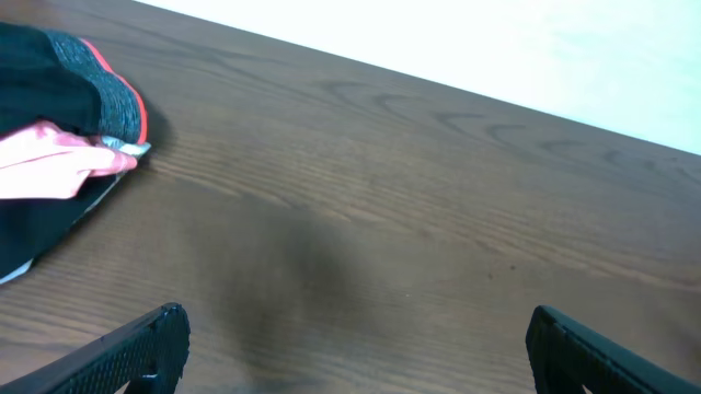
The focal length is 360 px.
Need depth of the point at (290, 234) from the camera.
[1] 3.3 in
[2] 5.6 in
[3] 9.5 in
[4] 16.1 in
4
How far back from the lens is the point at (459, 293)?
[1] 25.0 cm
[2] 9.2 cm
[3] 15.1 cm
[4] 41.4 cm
4
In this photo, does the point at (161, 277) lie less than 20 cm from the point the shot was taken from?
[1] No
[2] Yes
1
